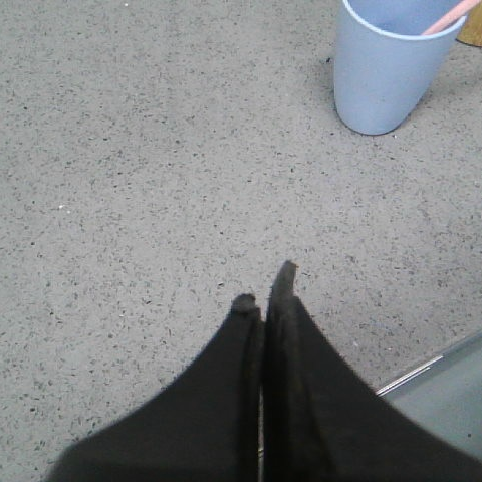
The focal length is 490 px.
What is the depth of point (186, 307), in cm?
31.2
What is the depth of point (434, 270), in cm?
33.0
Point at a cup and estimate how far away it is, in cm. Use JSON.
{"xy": [387, 64], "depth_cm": 30.3}
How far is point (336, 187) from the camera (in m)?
0.359
